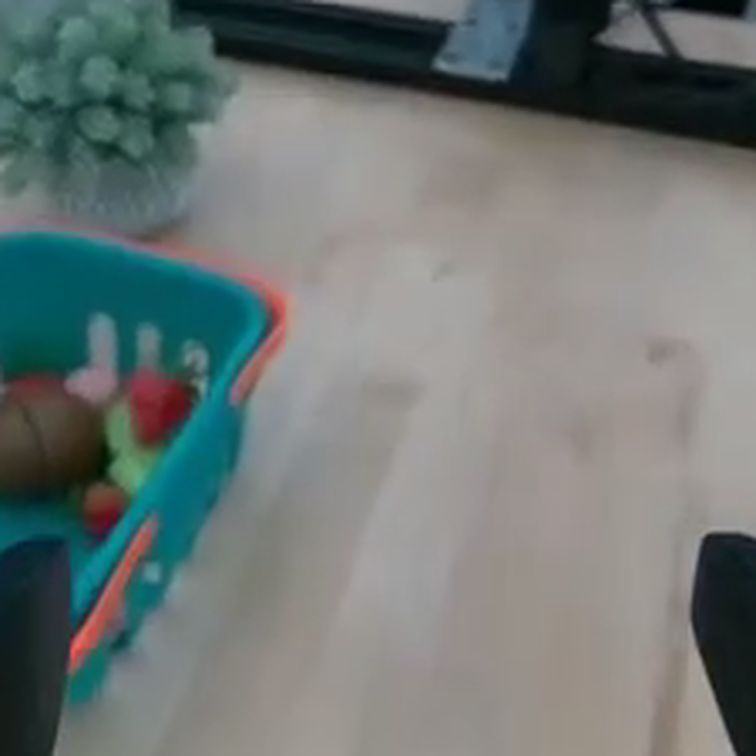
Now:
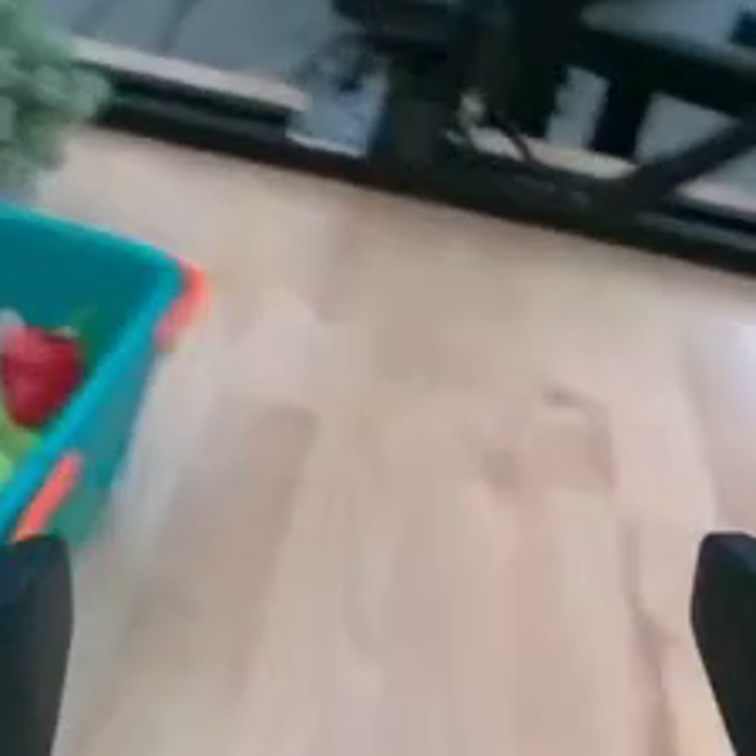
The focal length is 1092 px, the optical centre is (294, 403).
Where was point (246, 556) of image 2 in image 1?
[341, 530]
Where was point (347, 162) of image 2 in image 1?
[491, 88]
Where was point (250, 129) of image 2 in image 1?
[400, 59]
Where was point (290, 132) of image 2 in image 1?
[437, 59]
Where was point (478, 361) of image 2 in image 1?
[588, 315]
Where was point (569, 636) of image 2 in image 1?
[611, 606]
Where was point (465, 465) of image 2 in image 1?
[551, 432]
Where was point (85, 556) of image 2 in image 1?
[210, 534]
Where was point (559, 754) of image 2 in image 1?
[575, 716]
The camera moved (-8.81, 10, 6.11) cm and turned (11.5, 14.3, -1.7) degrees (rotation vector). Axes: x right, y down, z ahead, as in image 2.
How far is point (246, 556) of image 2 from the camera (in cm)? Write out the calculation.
Match in image 1: (341, 530)
Lens distortion: small
With the camera's turn undone = (341, 530) rotated by (-11.5, -14.3, 1.7) degrees = (52, 764)
Parallax in y = 764 - 556 = 208 px
Pixels from centre = 764 - 403 = 361 px
Depth = (focal length · move down - pixels from centre · move ahead) / parallax = (1092 · 10 - 361 · 6.11) / 208 = (10920 - 2205.71) / 208 = 8714.29 / 208 = 41.9 cm
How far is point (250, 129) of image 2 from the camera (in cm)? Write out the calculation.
Match in image 1: (400, 59)
Lens distortion: small
With the camera's turn undone = (400, 59) rotated by (-11.5, -14.3, 1.7) degrees = (133, 287)
Parallax in y = 287 - 129 = 158 px
Pixels from centre = 287 - 403 = -116 px
Depth = (focal length · move down - pixels from centre · move ahead) / parallax = (1092 · 10 - (-116) · 6.11) / 158 = (10920 - (-708.76)) / 158 = 11628.76 / 158 = 73.6 cm
